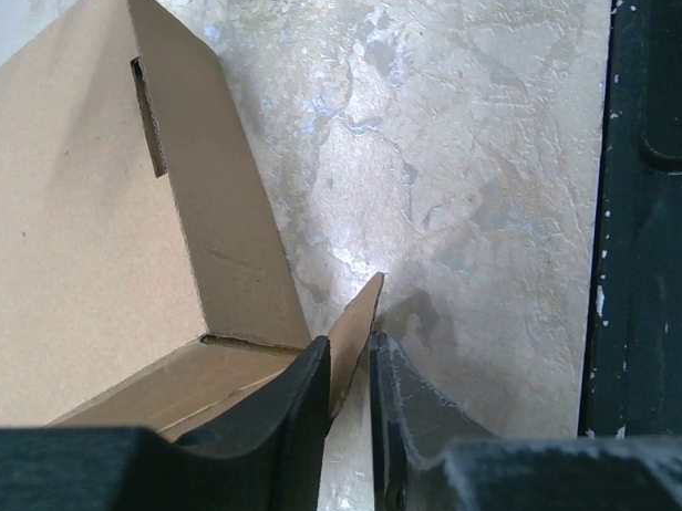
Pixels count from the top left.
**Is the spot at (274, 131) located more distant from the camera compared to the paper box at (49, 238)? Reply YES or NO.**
YES.

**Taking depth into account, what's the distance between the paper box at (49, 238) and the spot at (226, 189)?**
6.6cm.

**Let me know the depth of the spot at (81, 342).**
16.2cm.

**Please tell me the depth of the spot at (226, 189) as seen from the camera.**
19.4cm.

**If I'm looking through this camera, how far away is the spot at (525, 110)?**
18.0cm.

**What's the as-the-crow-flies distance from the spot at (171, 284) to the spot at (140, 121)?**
6.8cm.

